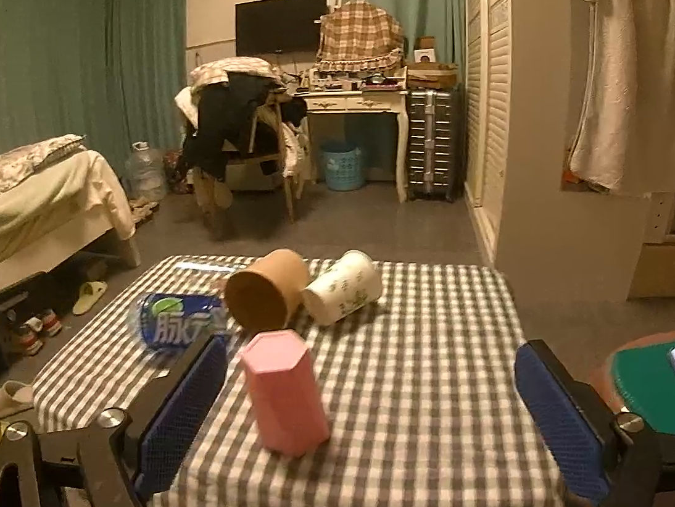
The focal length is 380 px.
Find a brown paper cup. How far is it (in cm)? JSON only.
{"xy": [264, 297], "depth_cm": 47.0}
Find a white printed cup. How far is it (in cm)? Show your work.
Location: (343, 286)
Edges: (304, 306), (377, 269)
Size in pixels = √((377 - 304)² + (306 - 269)²) = 82 px
Real size ≈ 10.1 cm
Depth = focal length × real size / size in pixels = 380 × 10.1 / 82 = 46.8 cm
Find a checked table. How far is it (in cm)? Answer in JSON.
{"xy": [421, 412], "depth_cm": 32.4}
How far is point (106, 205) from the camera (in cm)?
139.9
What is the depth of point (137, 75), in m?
2.88
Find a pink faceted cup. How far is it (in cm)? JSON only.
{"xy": [284, 399], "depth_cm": 26.1}
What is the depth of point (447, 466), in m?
0.27
